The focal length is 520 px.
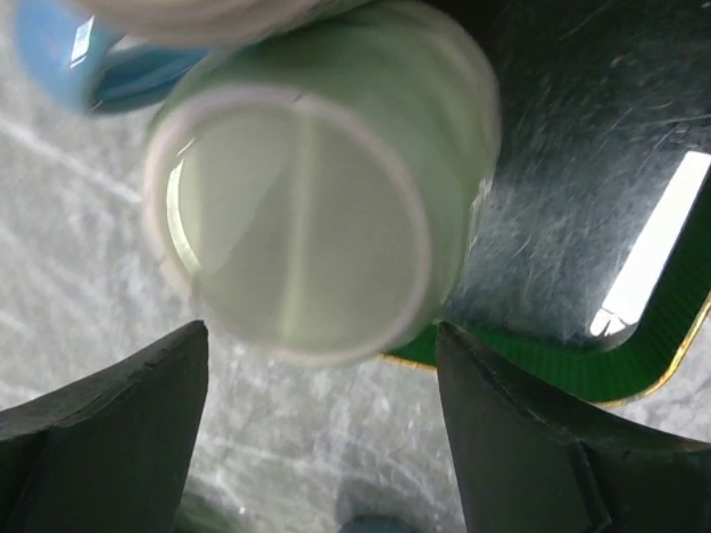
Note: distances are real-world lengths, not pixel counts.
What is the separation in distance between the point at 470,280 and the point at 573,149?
6.4cm

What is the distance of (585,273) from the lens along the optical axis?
19.7 cm

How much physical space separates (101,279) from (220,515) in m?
0.209

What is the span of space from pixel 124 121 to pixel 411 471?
9.17 inches

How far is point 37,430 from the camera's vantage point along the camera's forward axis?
0.069 metres

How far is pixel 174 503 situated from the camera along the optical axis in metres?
0.117

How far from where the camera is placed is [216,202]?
0.346 feet

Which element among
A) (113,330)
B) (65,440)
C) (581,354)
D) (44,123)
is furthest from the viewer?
(113,330)

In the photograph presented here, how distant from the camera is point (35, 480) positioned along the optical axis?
0.064 metres

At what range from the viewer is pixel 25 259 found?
0.295m

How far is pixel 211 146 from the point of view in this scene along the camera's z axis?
100mm

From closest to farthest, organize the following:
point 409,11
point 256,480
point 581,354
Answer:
1. point 409,11
2. point 581,354
3. point 256,480

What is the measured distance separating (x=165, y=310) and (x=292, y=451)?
115 millimetres

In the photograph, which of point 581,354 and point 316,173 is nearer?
point 316,173

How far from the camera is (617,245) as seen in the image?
0.616ft

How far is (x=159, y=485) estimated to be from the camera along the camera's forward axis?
4.21 inches

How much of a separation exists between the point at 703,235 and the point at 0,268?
356mm

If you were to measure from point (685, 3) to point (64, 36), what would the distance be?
15.9cm

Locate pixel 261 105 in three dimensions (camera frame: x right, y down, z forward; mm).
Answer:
(-17, -29, 94)

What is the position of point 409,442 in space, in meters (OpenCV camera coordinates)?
(0.029, 0.094, 0.279)

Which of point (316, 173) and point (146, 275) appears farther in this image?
point (146, 275)

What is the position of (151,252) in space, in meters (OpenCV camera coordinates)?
(-0.104, -0.007, 0.262)

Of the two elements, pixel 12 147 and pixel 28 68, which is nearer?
pixel 28 68
